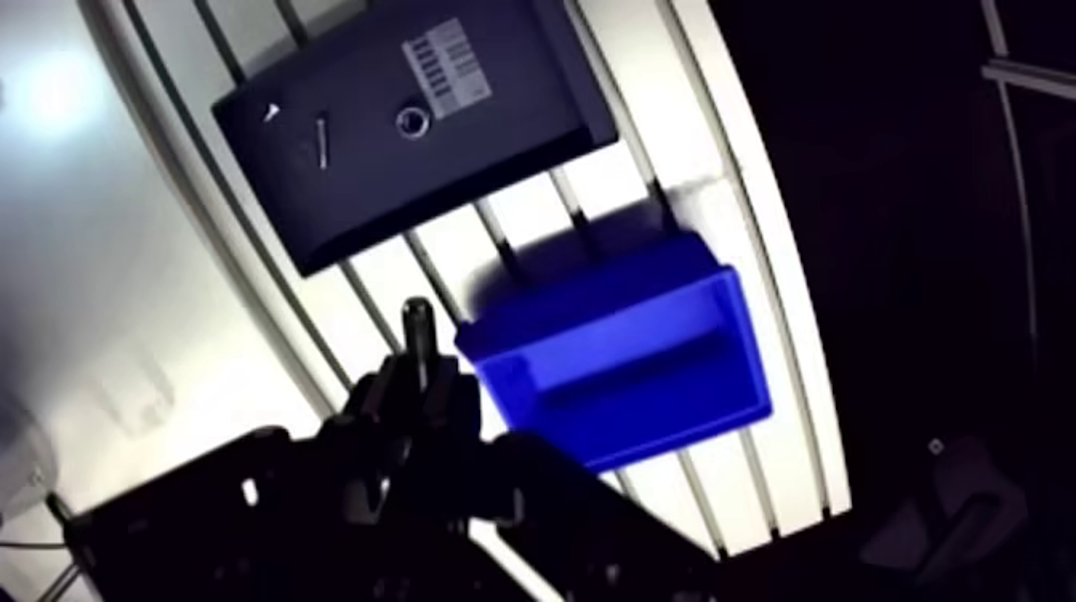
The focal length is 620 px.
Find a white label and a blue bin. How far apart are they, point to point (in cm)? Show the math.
White label: pixel (442, 60), depth ≈ 32.5 cm
Blue bin: pixel (614, 356), depth ≈ 41.2 cm
Difference in the image plane ≈ 20.2 cm
Depth difference = 41.2 - 32.5 = 8.7 cm
Total distance = √(difference in the image plane² + depth difference²) = √(20.2² + 8.7²) = 22.0 cm
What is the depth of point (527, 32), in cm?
31.7
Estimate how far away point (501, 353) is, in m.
0.33
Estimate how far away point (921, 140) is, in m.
1.19
